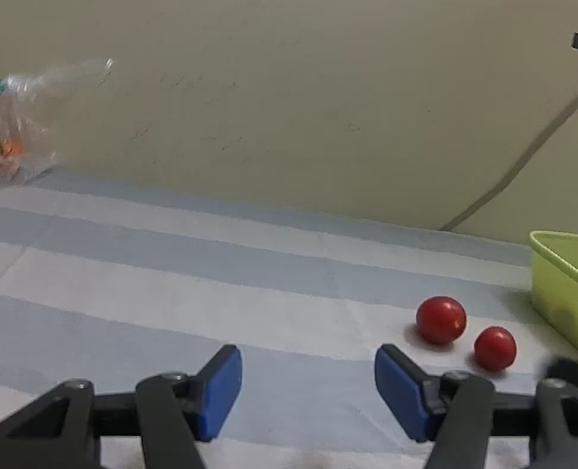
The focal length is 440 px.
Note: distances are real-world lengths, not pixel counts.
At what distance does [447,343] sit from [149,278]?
0.188 m

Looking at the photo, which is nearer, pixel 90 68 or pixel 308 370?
pixel 308 370

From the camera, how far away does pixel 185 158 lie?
0.429m

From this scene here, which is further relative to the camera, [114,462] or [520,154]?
[520,154]

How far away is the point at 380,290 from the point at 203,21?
0.291m

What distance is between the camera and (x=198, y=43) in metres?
0.384

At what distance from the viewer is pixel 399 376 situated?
0.111 metres

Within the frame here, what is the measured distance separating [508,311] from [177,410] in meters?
0.289

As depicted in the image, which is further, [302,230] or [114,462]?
[302,230]

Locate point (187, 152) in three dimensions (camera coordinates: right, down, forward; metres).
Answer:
(-0.102, -0.082, 0.427)

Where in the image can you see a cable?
(512, 172)

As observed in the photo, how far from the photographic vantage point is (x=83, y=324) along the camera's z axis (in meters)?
0.210

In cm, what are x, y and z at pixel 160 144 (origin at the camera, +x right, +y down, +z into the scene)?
(-12.8, -9.0, 42.1)

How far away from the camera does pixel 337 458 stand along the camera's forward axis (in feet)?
0.529

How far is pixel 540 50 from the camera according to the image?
389mm

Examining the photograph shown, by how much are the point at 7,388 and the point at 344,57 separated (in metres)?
0.379

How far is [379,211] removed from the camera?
460 millimetres

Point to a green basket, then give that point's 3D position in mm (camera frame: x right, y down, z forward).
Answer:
[565,287], at (196, 36, 266)

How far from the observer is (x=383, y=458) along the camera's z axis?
16.4 cm
